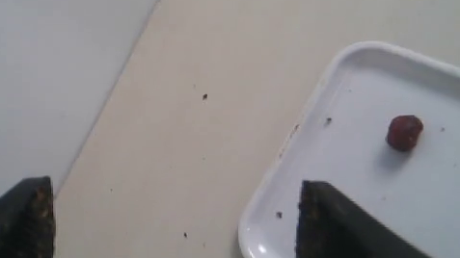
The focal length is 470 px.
**Question:** Horizontal alignment with the date at column 403, row 132 requires moving which way, left or right?
[A] right [B] left
**Answer:** [A] right

**Question:** how far forward must the claw go to be level with the date at column 403, row 132
[A] 0.18 meters [B] 0.10 meters [C] 0.34 meters [D] 0.05 meters
**Answer:** [A] 0.18 meters

